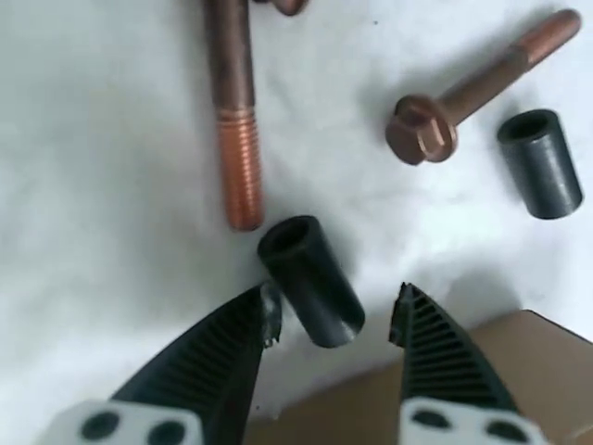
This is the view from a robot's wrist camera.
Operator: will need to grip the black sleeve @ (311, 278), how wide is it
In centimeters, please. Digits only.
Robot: 1.7
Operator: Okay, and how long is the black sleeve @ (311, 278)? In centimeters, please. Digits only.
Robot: 4.0
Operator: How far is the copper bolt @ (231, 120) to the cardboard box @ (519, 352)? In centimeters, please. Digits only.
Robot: 12.5
